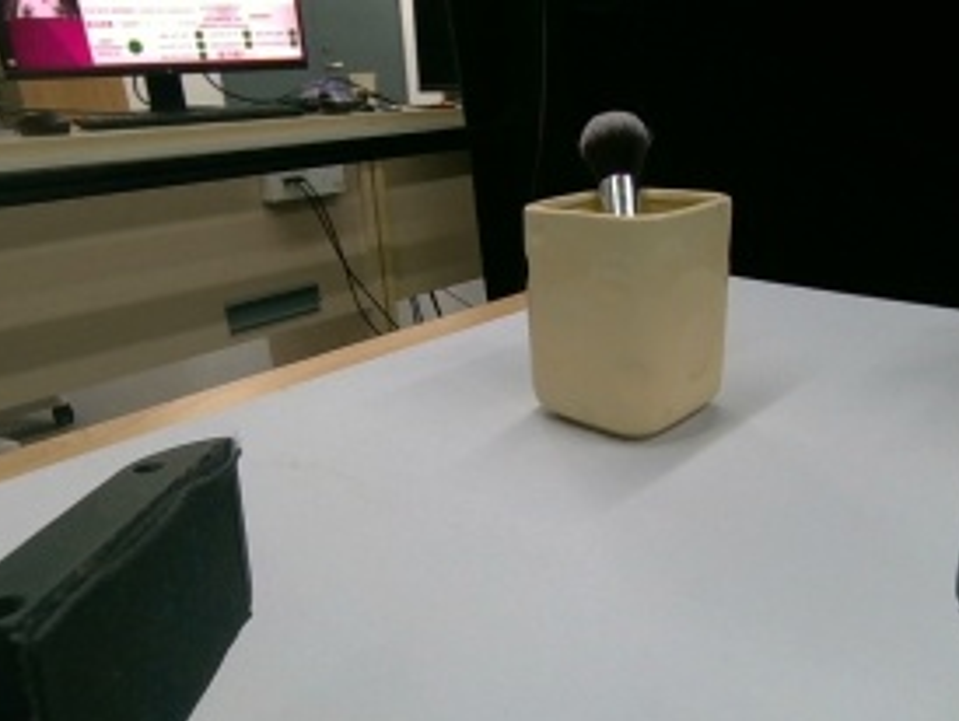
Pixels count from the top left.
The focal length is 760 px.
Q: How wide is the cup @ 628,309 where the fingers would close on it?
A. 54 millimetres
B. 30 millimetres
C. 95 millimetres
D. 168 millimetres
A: C. 95 millimetres
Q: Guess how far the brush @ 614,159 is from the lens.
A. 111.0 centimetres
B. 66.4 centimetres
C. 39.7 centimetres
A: C. 39.7 centimetres
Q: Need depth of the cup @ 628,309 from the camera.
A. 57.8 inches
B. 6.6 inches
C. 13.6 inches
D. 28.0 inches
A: C. 13.6 inches
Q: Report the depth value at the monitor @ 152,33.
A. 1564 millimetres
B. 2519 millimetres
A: A. 1564 millimetres
